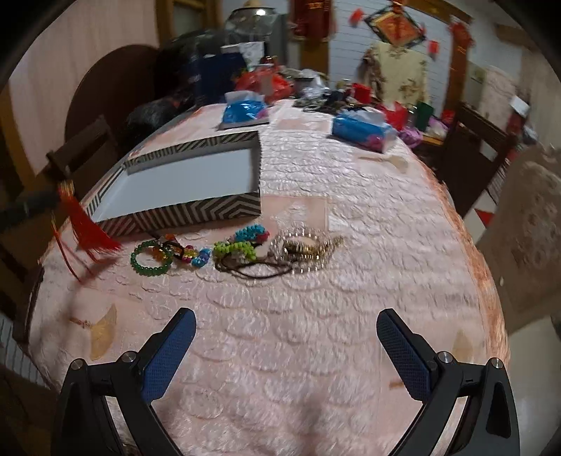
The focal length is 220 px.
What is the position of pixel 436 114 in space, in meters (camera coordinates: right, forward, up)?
(2.233, 2.078, 1.954)

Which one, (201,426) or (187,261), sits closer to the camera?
(201,426)

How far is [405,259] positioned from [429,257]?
3.7cm

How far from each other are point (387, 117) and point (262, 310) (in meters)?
1.924

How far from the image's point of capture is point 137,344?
166 mm

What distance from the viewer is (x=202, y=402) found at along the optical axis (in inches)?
5.35

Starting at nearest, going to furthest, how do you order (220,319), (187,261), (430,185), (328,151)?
(220,319) → (187,261) → (430,185) → (328,151)

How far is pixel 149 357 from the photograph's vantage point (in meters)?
0.063

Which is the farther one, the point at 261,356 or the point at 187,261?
the point at 187,261

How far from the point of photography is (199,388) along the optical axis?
143 mm

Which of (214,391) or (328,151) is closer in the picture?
(214,391)

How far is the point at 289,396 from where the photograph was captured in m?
0.141

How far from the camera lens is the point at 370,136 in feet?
1.269

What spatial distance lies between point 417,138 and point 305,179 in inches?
67.80

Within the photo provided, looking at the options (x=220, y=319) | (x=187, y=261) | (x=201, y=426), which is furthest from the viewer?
(x=187, y=261)

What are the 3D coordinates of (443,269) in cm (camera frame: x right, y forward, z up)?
(19.5, 20.8, -2.4)

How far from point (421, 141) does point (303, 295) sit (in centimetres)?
192.6

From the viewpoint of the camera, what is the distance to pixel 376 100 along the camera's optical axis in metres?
2.013

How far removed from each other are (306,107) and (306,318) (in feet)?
2.351

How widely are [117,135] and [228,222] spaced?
3.423 feet

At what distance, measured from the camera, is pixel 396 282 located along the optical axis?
0.203m

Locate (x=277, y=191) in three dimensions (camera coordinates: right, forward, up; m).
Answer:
(-0.006, 0.308, 0.084)

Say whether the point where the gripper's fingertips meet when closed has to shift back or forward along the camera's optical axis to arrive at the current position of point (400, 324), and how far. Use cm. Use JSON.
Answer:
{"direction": "back", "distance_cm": 4.3}

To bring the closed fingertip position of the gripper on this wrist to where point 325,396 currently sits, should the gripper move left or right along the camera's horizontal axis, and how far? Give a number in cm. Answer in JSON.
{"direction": "right", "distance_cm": 3.3}

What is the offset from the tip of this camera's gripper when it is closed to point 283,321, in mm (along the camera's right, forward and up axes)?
(0, 55, -28)

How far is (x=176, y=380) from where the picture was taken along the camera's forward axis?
147 mm

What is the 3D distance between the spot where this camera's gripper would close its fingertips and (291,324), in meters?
0.061
